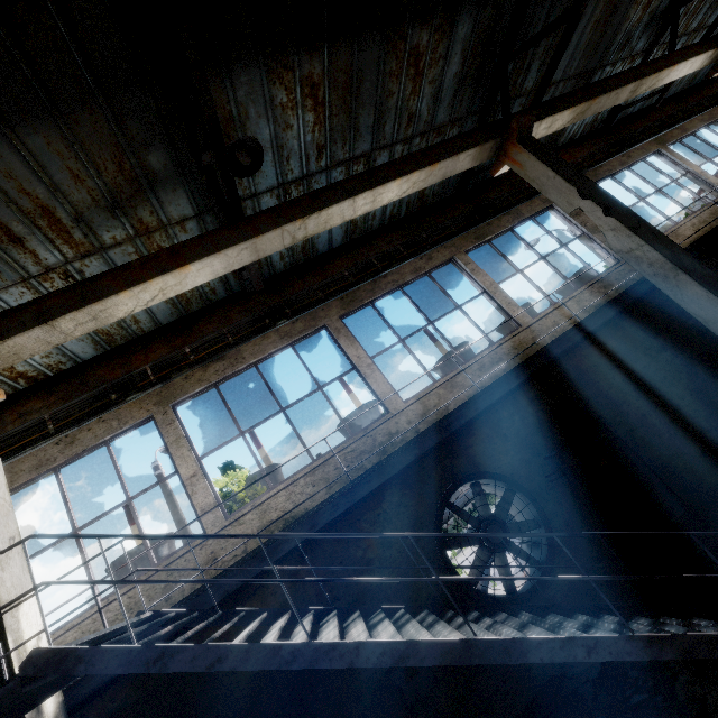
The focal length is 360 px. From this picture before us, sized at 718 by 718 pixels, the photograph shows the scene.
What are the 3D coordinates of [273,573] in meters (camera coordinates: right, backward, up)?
(-1.47, -6.15, -3.68)

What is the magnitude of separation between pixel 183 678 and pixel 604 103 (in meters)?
14.1

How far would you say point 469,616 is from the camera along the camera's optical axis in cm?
321

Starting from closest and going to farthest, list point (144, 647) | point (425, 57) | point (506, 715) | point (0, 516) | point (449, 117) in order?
point (144, 647), point (0, 516), point (506, 715), point (425, 57), point (449, 117)

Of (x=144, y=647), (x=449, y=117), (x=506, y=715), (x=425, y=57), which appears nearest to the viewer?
(x=144, y=647)

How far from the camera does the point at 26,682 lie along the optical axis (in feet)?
6.71

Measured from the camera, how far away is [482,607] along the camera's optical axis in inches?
134

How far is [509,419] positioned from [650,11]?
11812 mm

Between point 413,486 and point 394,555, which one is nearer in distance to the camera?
point 394,555

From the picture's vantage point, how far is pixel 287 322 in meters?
8.41

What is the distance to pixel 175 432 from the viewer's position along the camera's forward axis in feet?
23.4

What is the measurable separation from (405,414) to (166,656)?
5.92 m

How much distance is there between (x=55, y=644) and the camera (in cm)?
554

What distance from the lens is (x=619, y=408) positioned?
8000 millimetres

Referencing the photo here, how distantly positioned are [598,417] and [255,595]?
7.25 metres

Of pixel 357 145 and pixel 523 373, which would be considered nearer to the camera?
pixel 523 373

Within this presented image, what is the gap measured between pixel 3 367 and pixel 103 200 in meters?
2.79

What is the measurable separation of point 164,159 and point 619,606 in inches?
318

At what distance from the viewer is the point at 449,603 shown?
613cm

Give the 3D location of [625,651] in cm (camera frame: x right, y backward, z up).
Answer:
(169, -227, -185)

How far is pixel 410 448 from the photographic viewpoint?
16.0 feet

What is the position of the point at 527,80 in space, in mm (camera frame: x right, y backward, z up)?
(4225, -8984, 6977)

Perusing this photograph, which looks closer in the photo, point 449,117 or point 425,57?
point 425,57
